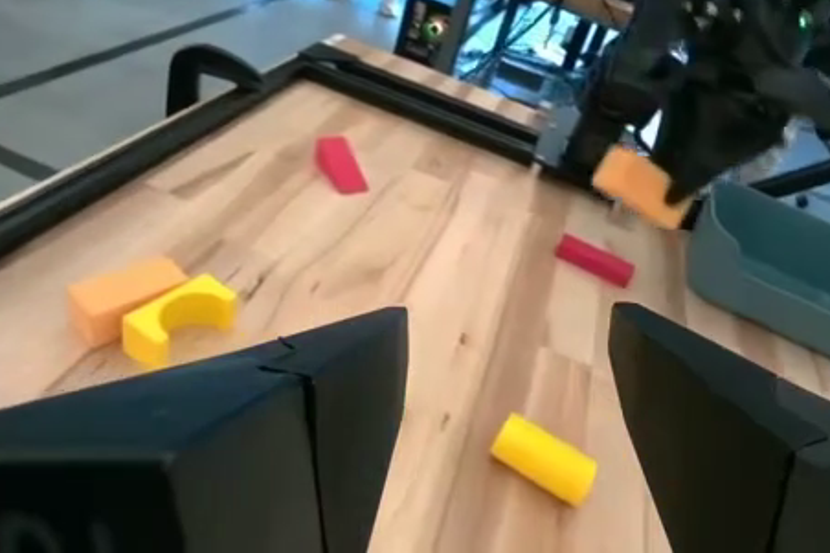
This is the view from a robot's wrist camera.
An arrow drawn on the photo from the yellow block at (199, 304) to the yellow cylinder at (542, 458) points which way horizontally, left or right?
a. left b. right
b. right
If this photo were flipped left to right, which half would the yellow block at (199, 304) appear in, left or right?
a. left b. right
b. right
